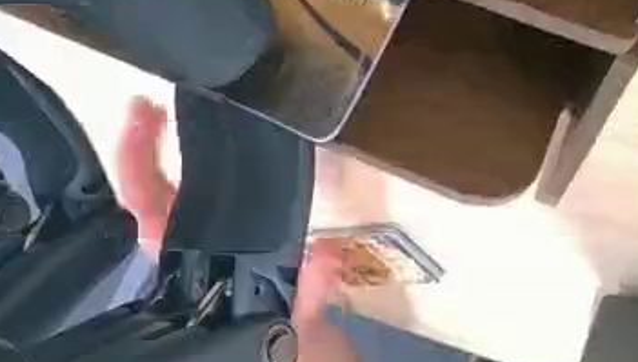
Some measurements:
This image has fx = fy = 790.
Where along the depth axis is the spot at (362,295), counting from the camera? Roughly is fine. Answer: ~62 cm
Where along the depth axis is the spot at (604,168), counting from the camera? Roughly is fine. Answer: ~35 cm
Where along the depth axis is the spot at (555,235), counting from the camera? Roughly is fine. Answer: ~42 cm
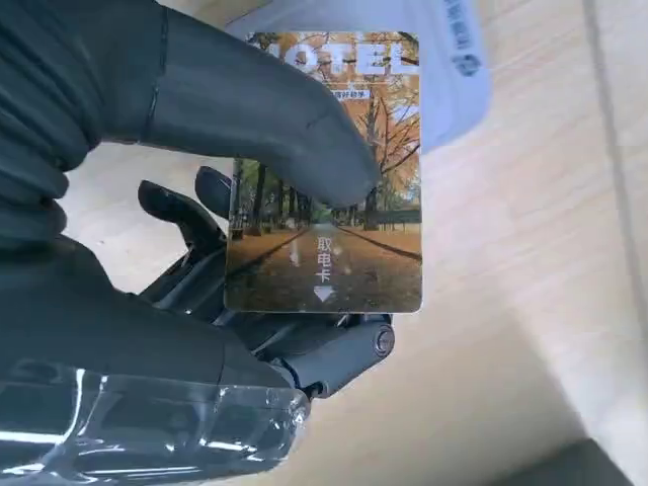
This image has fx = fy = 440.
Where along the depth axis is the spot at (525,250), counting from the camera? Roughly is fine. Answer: ~27 cm
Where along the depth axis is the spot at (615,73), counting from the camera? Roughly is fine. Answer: ~21 cm
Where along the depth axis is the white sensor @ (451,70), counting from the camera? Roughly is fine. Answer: ~17 cm
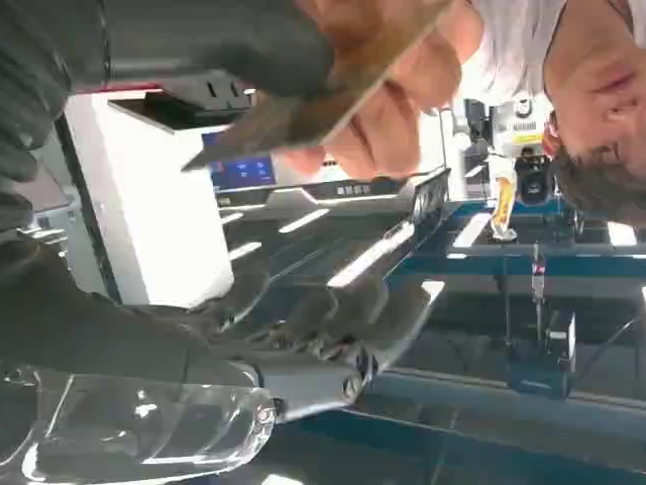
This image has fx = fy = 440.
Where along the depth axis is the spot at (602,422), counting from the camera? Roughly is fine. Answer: ~191 cm
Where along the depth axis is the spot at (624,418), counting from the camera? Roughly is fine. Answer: ~186 cm
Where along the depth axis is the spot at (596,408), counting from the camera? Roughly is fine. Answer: ~191 cm
